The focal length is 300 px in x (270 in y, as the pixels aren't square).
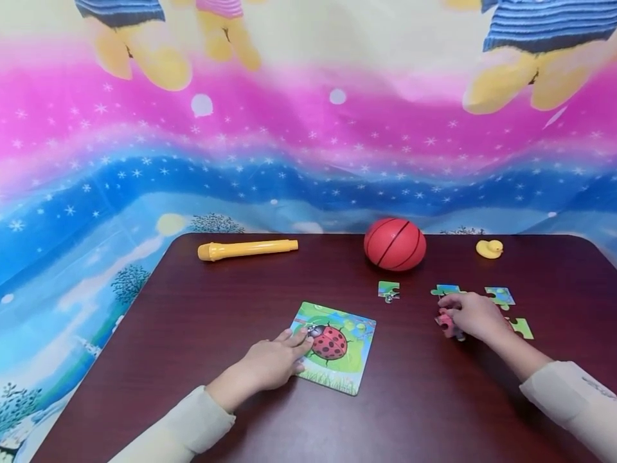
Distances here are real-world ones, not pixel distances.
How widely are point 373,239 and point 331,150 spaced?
8.47 inches

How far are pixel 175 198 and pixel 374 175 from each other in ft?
1.52

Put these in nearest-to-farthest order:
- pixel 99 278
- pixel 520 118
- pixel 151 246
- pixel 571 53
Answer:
pixel 571 53
pixel 520 118
pixel 99 278
pixel 151 246

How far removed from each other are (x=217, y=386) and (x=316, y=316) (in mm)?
238

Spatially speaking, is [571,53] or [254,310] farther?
[254,310]

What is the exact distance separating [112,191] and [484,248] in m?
0.79

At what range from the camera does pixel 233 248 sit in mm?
692

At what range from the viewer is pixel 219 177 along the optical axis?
626 millimetres

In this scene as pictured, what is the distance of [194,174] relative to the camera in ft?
2.12

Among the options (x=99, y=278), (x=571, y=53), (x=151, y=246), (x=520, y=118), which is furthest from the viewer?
(x=151, y=246)

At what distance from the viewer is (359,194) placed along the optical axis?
645 mm

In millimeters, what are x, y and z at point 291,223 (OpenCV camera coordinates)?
(-42, -23, 749)

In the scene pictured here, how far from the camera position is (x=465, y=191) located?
2.024ft

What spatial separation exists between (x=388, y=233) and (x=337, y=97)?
0.972ft

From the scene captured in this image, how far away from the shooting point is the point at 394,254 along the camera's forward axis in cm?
58.5

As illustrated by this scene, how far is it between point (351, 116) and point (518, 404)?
1.819ft

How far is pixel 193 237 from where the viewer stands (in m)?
0.81

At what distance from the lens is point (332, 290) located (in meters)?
0.63

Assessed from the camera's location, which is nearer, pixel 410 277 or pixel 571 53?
pixel 571 53

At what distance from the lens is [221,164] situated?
0.60 m

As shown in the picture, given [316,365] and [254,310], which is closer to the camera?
[316,365]

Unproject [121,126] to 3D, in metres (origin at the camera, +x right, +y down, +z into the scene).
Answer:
(-0.357, -0.223, 0.570)

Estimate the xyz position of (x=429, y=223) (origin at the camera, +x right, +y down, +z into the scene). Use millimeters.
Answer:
(284, -22, 714)
